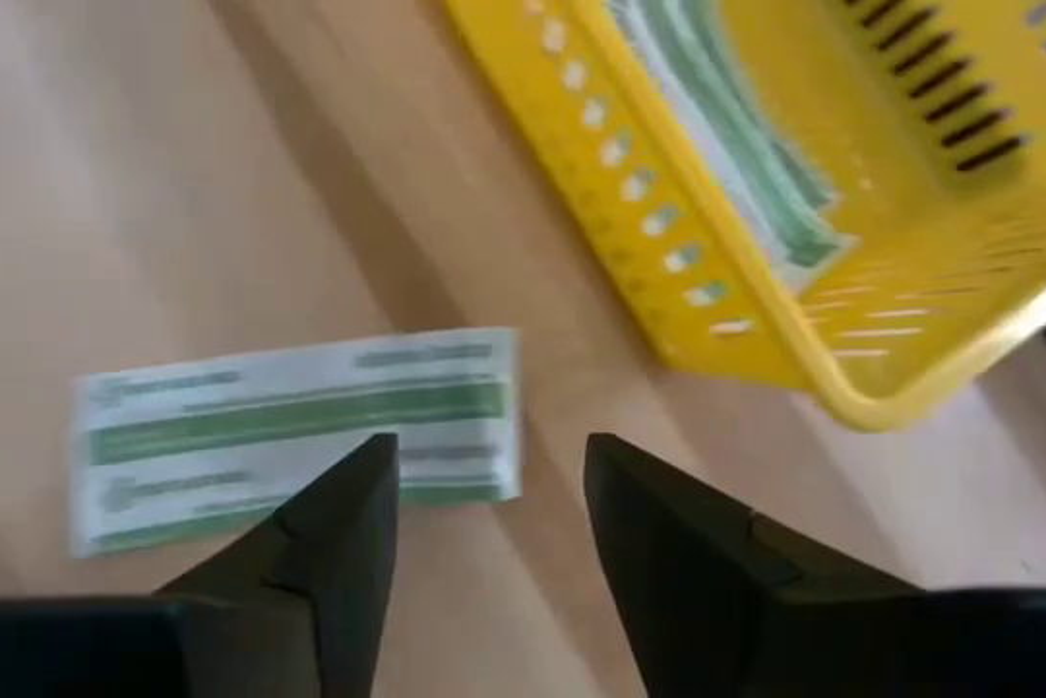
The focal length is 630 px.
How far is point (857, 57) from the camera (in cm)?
15.2
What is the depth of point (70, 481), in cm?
11.9
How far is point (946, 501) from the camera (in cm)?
14.2
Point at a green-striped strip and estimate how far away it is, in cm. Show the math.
Position in the image: (450, 404)
Opposite edges: (92, 446), (502, 397)
Apparent span = sqrt((502 - 92)^2 + (446 - 397)^2) = 413 px
Actual span: about 8.2 cm
Distance = focal length * actual span / apparent span = 630 * 8.2 / 413 = 12.5 cm
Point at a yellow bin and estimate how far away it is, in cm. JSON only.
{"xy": [901, 84], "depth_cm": 14.8}
